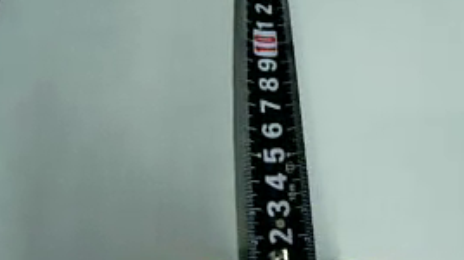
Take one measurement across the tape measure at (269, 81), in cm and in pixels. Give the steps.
Actual span ≈ 2.4 cm
Edge pixels: (237, 84), (295, 79)
Apparent span = √((295 - 237)² + (84 - 79)²) = 58 px
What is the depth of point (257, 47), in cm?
15.8
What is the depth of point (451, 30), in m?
0.175
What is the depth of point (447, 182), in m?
0.140
